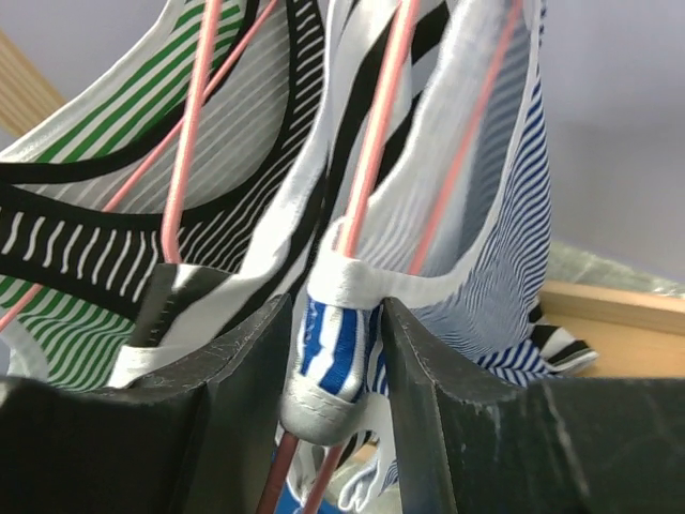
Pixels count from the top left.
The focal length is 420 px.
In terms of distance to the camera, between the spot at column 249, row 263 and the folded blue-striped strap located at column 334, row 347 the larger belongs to the spot at column 249, row 263.
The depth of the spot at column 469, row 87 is 15 cm.
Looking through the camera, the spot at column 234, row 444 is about 8 cm away.
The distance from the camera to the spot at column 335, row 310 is 12 cm.
